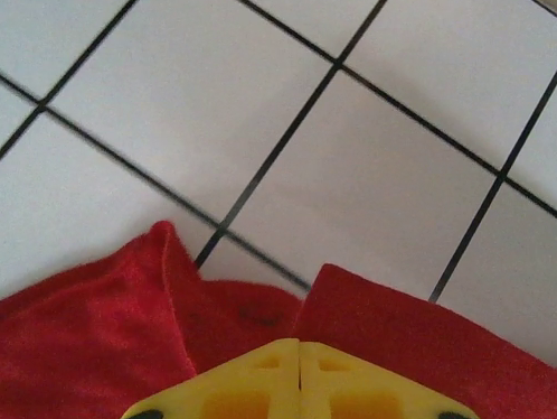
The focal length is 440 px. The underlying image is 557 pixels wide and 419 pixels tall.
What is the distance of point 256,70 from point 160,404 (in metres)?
0.18

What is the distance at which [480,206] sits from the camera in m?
0.21

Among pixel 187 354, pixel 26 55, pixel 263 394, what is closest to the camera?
pixel 263 394

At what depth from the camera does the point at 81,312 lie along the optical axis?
18.8 centimetres

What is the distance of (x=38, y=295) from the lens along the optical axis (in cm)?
18.8

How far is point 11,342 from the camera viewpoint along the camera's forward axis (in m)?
0.18

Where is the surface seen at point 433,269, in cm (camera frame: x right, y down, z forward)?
(7.4, 2.8, 20.8)

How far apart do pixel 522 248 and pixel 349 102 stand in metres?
0.11

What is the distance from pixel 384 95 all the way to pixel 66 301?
174 millimetres

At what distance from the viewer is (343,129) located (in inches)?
8.44

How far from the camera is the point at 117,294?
19.0cm

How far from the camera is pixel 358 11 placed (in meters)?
0.23

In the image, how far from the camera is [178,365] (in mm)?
189

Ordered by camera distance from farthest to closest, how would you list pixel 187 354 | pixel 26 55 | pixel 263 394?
pixel 26 55 > pixel 187 354 > pixel 263 394

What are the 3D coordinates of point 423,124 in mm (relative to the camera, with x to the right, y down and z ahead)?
(73, -42, 219)

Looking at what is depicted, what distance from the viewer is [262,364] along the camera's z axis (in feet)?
0.27

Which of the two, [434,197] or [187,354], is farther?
[434,197]

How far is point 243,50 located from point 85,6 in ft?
0.26

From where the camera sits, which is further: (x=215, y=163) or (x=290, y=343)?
(x=215, y=163)

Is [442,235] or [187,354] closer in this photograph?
[187,354]

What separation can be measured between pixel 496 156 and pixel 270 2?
0.14 metres

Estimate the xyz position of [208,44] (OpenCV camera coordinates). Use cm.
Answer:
(-3.4, -8.0, 21.5)

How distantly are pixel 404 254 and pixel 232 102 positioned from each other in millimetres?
109
